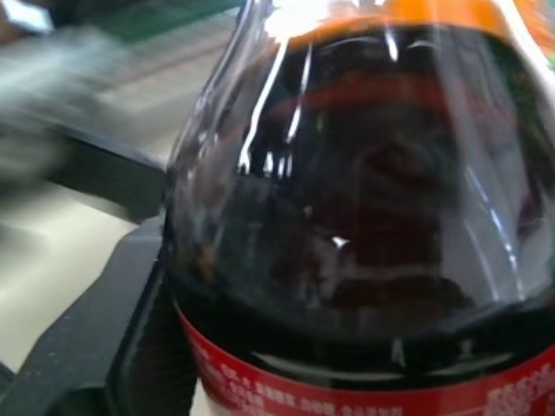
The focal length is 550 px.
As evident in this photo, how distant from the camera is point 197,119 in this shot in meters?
0.067

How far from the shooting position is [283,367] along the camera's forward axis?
5.6 centimetres

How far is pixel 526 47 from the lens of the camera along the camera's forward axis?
0.063 metres

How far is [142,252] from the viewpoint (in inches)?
2.89

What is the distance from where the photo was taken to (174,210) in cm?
6.7

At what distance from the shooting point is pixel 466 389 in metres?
0.053

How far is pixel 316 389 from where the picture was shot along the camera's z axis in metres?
0.055

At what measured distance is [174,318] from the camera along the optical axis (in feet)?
0.234

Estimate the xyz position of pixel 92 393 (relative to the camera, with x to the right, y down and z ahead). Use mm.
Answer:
(-19, 19, 58)

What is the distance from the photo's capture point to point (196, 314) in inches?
2.49
